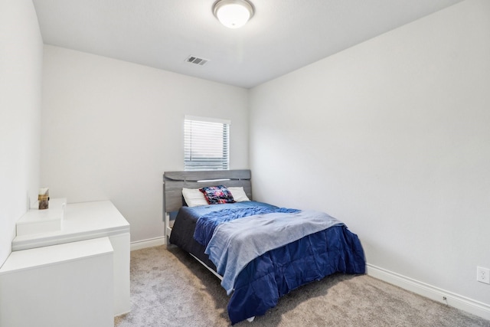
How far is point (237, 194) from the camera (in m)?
3.87
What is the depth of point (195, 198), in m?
3.44
